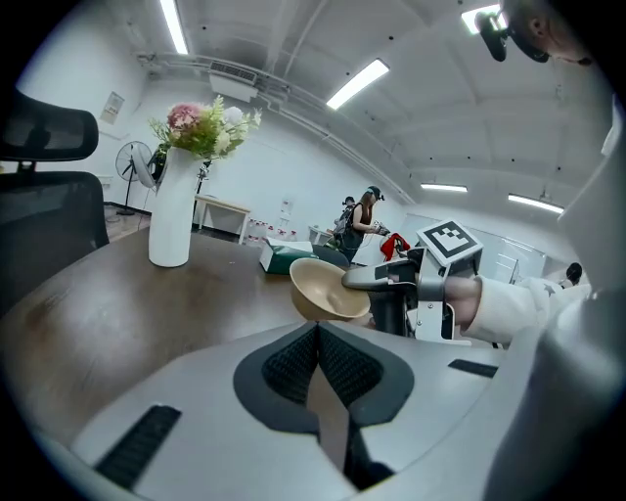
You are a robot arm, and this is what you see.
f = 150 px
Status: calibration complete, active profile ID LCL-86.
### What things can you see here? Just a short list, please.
Flowers, vase, table, bowl, gripper, chair, fan, people, ceiling lights

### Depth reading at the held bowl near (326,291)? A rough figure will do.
about 24 centimeters

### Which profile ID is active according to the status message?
The active profile ID is LCL-86.

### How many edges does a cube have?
Twelve edges

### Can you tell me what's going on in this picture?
In a white-walled room, a hand-held gripper with a patterned marker cube holds a tan item near a table, with people in the background.

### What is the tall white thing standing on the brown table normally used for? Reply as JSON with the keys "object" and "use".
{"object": "vase", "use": "holding flowers"}

